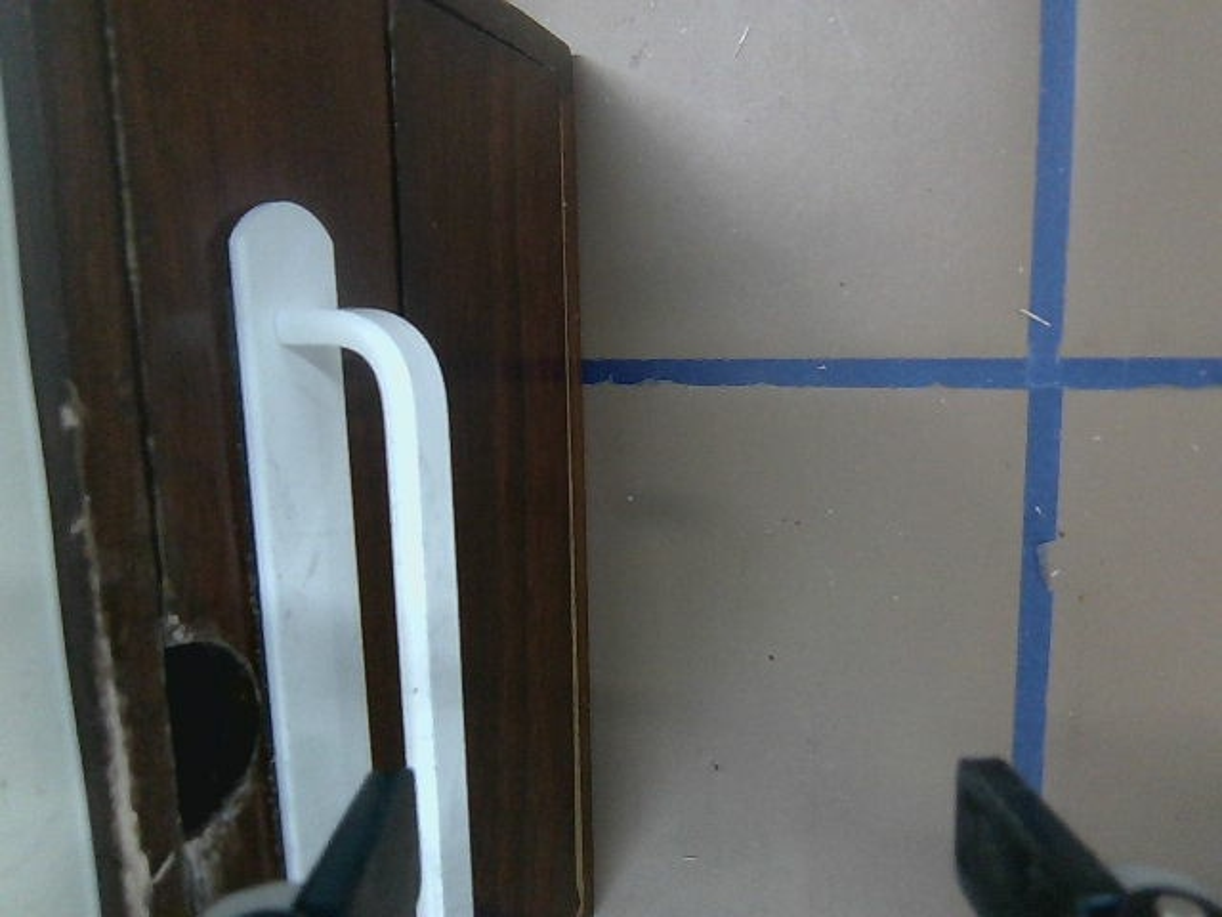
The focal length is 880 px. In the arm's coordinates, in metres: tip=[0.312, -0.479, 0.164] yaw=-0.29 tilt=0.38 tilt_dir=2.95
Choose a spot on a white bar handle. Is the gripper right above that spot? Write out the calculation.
White bar handle: at (413, 572)
Spot straight below the gripper: (824, 567)
Offset right in the image: about -0.056 m
Offset up in the image: about 0.034 m
Image right, in the arm's axes = (cos(yaw), sin(yaw)) = (cos(-0.29), sin(-0.29)) = (0.958, -0.286)
Image up, in the arm's axes = (-sin(yaw), cos(yaw)) = (0.286, 0.958)
Move = offset right * image right + offset up * image up = -0.056 * (0.958, -0.286) + 0.034 * (0.286, 0.958) = (-0.044, 0.049) m
New position = tip + move = (0.312, -0.479) + (-0.044, 0.049) = (0.268, -0.430) m
Distance to move = sqrt((-0.044)^2 + 0.049^2) = 0.066 m
Lined up (within 0.02 m)? 0.066 >= 0.02, so no
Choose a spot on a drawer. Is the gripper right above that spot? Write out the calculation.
Drawer: at (478, 383)
Spot straight below the gripper: (824, 567)
Offset right in the image: about -0.089 m
Offset up in the image: about 0.068 m
Image right, in the arm's axes = (cos(yaw), sin(yaw)) = (cos(-0.29), sin(-0.29)) = (0.958, -0.286)
Image up, in the arm's axes = (-sin(yaw), cos(yaw)) = (0.286, 0.958)
Move = offset right * image right + offset up * image up = -0.089 * (0.958, -0.286) + 0.068 * (0.286, 0.958) = (-0.066, 0.091) m
New position = tip + move = (0.312, -0.479) + (-0.066, 0.091) = (0.246, -0.388) m
Distance to move = sqrt((-0.066)^2 + 0.091^2) = 0.112 m
Lined up (within 0.02 m)? 0.112 >= 0.02, so no
